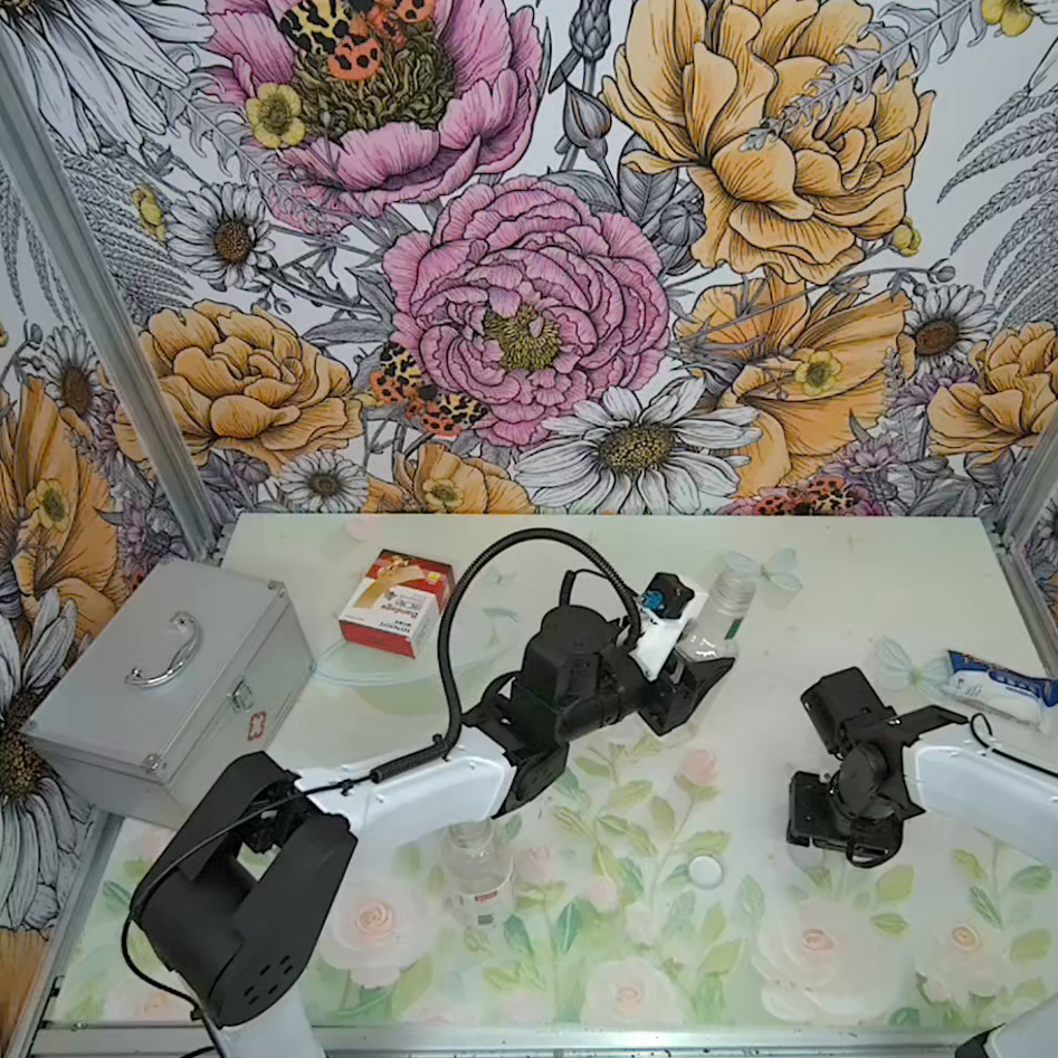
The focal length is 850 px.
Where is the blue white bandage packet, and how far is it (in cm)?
(1036, 699), 101.6 cm
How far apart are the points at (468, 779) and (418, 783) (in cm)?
4.3
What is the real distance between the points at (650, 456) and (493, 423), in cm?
22.3
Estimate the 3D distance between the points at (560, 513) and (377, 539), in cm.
27.2
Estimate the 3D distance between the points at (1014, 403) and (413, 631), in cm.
84.0
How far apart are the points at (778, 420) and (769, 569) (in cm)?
20.5
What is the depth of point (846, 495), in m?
1.249
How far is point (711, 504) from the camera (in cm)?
124.9
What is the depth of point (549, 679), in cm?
66.3
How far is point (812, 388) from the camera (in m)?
1.102
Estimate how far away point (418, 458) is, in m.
1.188
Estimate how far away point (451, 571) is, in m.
1.147
